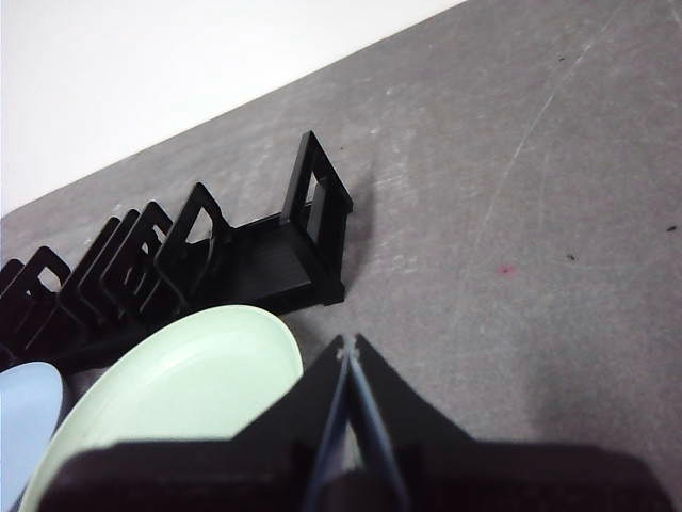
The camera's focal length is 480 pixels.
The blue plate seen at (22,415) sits 40cm from the camera.
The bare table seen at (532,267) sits 29cm from the camera.
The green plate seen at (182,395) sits 31cm from the camera.
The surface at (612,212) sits 29cm from the camera.
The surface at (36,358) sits 44cm from the camera.
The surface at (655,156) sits 31cm from the camera.
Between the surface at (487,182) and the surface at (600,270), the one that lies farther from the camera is the surface at (487,182).
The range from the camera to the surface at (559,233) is 30cm.
